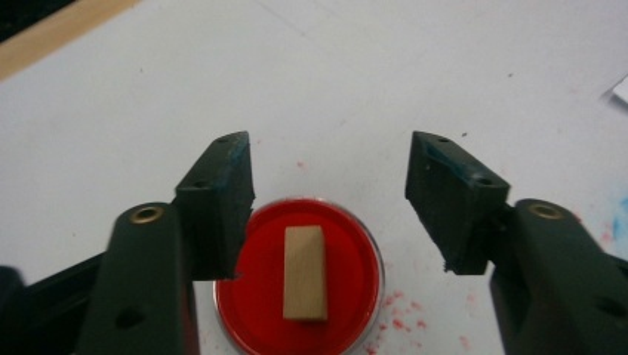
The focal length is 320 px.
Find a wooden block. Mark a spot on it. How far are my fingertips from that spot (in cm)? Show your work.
Where the fingertips would meet: at (328, 163), depth ~ 10.8 cm
Wooden block: at (304, 255), depth ~ 14.5 cm
Ahead = object depth - fingertip depth = 14.5 - 10.8 = 3.7 cm
Right of the fingertips ~ -0.9 cm
Down from the fingertips ~ 4.0 cm
Straight-line distance = sqrt(ahead**2 + right**2 + down**2) = sqrt(3.7**2 + (-0.9)**2 + 4.0**2) = 5.5 cm
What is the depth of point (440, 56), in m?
0.21
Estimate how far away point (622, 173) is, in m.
0.16
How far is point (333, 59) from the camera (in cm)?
22.6
